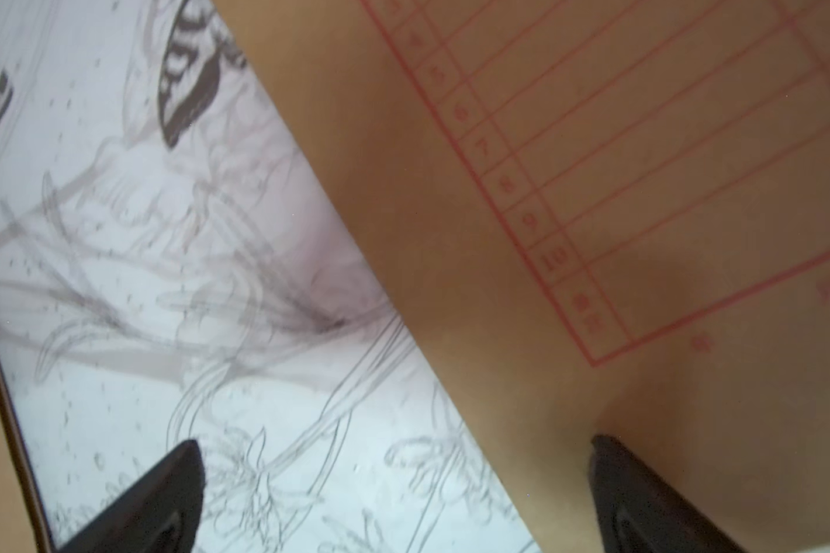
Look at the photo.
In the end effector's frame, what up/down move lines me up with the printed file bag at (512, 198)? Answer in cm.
Move the gripper 5.3 cm up.
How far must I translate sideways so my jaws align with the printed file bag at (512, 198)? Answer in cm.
2.8 cm to the right, approximately.
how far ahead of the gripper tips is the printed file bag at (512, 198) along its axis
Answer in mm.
Looks like 28 mm.
